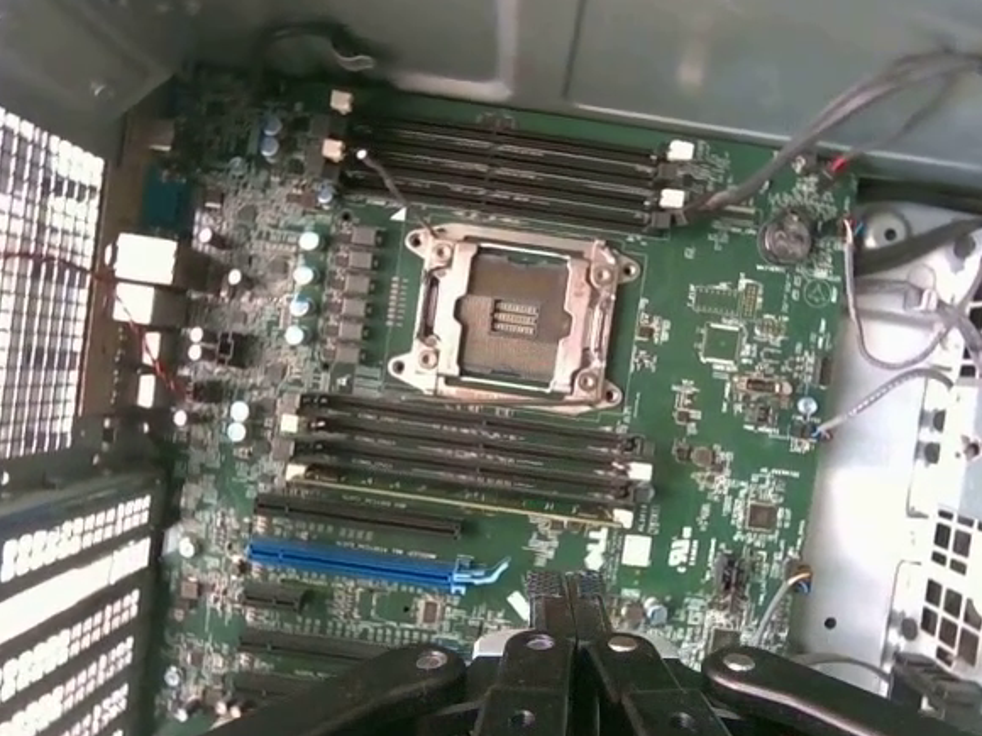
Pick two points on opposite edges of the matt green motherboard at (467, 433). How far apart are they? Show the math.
Real span: about 28.8 cm
Endpoints: (175, 405), (815, 468)
Span in the image = sqrt((815 - 175)^2 + (468 - 405)^2) = 643 px
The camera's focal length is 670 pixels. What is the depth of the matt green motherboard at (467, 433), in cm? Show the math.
Distance from the camera = focal length * real span / span in the image = 670 * 28.8 / 643 = 30.0 cm
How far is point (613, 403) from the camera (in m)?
0.296
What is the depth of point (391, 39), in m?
0.260
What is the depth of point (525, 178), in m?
0.292
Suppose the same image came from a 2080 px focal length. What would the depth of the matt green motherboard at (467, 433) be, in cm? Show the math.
Distance from the camera = focal length * real span / span in the image = 2080 * 28.8 / 643 = 93.2 cm
